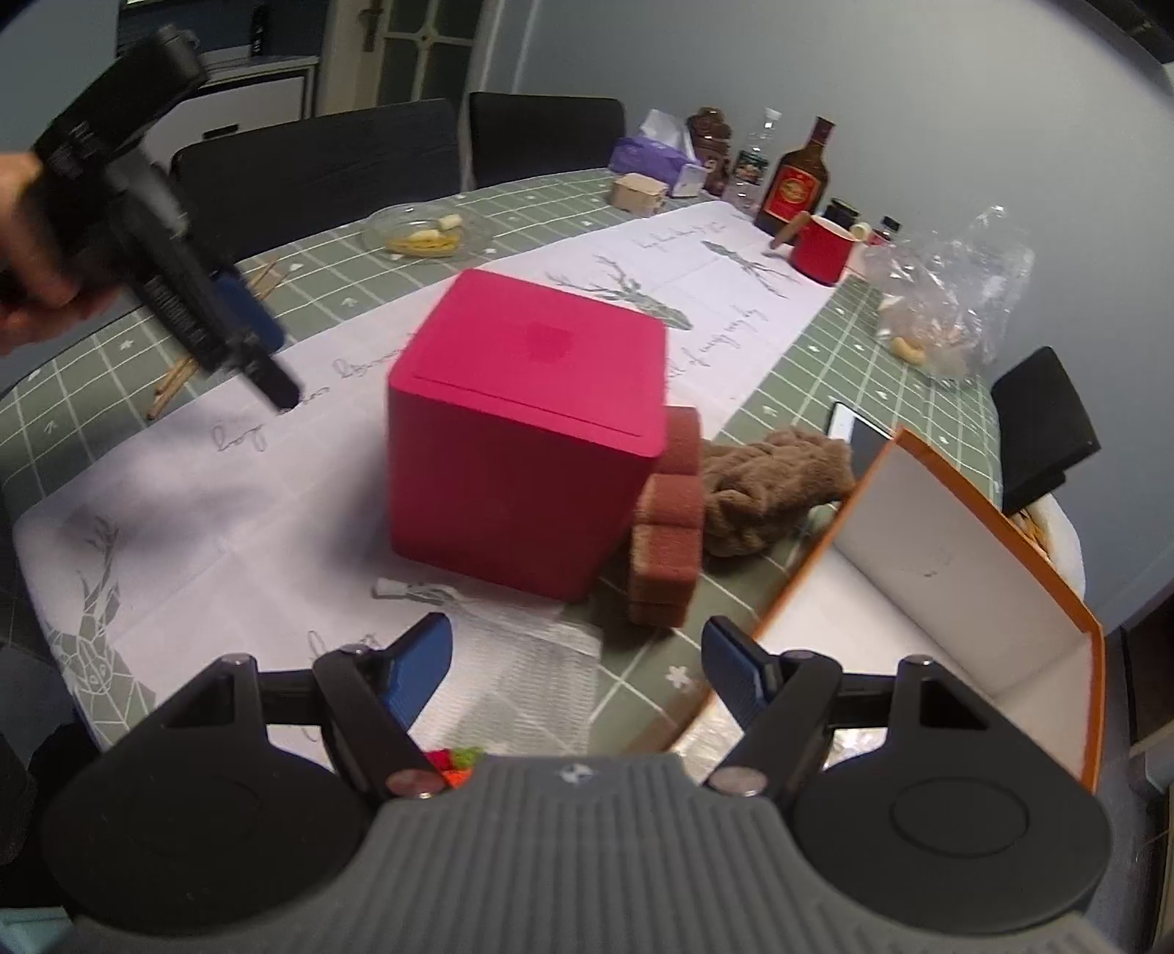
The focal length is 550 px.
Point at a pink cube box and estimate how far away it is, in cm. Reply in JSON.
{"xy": [527, 433], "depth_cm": 21.4}
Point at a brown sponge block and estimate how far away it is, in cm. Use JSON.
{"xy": [668, 536], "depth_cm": 25.9}
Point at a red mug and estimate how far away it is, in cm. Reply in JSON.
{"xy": [825, 248], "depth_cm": 72.3}
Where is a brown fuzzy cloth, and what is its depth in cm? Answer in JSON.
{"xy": [778, 483], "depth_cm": 30.6}
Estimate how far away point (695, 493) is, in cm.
27.0
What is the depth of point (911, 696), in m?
0.071
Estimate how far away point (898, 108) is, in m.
0.704
